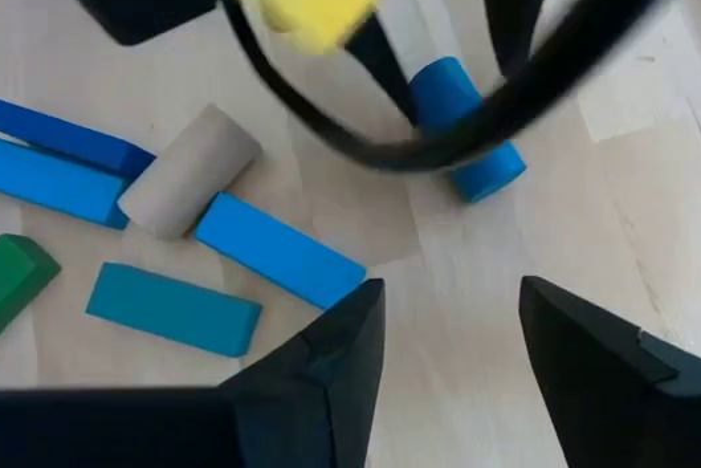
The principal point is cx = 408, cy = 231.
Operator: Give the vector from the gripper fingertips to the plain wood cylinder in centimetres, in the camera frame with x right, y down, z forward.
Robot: (-9.6, -5.5, 8.2)
